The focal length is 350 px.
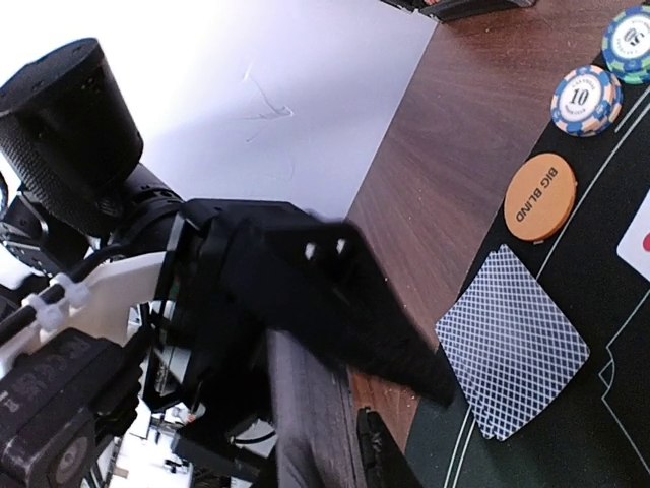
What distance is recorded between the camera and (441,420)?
17.4cm

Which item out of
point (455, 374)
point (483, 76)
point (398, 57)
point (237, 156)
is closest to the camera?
point (455, 374)

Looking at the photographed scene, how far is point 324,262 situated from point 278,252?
33mm

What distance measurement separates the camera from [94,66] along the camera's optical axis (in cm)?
9.7

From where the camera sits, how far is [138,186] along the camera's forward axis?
15.1 centimetres

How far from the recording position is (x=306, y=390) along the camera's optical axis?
0.087 m

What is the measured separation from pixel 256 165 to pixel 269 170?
0.022 metres

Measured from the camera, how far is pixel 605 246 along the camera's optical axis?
0.112 meters

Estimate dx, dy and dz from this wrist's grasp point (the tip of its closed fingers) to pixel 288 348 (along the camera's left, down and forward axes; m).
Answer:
(0.013, -0.025, 0.001)

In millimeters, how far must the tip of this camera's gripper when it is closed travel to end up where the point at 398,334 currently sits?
34

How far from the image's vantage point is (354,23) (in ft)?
1.343

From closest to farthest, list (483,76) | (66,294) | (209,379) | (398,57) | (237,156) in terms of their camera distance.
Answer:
(66,294), (209,379), (483,76), (398,57), (237,156)

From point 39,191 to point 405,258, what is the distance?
10.31 inches

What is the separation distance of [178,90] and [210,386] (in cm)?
46.5

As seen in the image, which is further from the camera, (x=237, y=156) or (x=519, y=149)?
(x=237, y=156)

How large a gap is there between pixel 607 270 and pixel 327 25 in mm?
448

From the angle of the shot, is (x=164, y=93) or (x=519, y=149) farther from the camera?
(x=164, y=93)

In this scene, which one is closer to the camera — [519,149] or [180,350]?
[180,350]

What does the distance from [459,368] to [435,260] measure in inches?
3.67

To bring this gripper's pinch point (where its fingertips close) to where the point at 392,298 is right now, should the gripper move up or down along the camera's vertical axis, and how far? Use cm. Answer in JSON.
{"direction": "up", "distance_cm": 3.4}

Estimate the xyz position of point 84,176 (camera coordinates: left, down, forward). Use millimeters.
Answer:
(98, -26, 112)

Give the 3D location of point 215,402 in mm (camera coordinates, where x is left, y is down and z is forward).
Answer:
(46, 65, 124)

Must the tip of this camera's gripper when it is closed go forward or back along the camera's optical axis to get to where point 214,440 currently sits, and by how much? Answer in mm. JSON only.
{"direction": "forward", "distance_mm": 20}

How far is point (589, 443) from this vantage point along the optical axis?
0.290 ft

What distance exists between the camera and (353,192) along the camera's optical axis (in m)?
0.545

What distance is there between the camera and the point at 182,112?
46.5 cm

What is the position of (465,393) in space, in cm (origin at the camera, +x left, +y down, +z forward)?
(-7.1, 8.0, 16.0)
